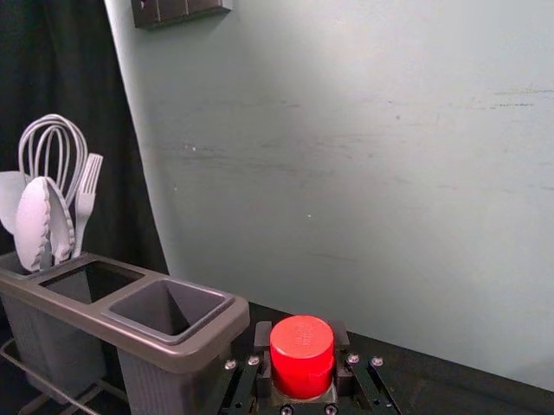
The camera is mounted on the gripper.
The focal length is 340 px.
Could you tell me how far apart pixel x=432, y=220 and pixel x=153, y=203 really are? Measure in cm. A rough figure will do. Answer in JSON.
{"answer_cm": 77}

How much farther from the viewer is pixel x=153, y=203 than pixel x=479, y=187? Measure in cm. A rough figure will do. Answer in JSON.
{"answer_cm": 44}

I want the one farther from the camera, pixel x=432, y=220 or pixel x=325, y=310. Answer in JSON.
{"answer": "pixel x=325, y=310"}

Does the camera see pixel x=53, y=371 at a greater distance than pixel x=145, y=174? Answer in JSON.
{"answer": false}

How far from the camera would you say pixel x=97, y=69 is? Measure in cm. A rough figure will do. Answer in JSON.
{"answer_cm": 83}

